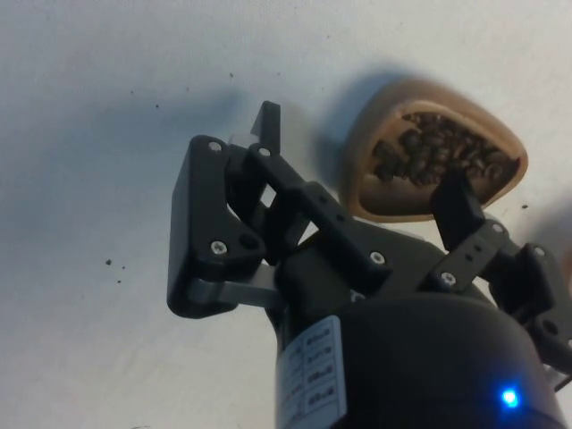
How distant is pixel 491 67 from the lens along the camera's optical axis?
25.6 cm

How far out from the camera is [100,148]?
0.266m

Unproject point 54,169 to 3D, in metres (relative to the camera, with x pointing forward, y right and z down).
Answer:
(0.272, -0.116, -0.027)

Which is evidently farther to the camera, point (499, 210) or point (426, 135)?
point (499, 210)

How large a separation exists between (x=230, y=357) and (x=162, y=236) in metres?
0.124

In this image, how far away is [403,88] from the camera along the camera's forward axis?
0.247 m

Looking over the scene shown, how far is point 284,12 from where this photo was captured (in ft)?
0.757

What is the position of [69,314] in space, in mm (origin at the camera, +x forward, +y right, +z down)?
(343, -137, 56)

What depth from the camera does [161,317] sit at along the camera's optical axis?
353 mm

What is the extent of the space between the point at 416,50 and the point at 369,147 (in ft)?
0.157

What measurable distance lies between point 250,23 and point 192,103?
0.046 m

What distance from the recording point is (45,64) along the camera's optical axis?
9.31 inches

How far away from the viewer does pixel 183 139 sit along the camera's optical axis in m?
0.267

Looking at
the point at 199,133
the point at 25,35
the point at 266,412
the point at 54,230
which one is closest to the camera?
the point at 25,35

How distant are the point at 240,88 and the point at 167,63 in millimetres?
34

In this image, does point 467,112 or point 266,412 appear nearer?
point 467,112

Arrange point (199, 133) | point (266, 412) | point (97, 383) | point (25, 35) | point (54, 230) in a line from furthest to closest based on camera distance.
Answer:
point (266, 412) → point (97, 383) → point (54, 230) → point (199, 133) → point (25, 35)

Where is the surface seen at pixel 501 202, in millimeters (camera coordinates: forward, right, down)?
(314, 122, -13)

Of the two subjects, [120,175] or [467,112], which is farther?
[120,175]

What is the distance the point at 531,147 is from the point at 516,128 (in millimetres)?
17

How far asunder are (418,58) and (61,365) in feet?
0.996

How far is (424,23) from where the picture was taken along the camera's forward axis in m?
0.239

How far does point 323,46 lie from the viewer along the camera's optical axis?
0.242 m
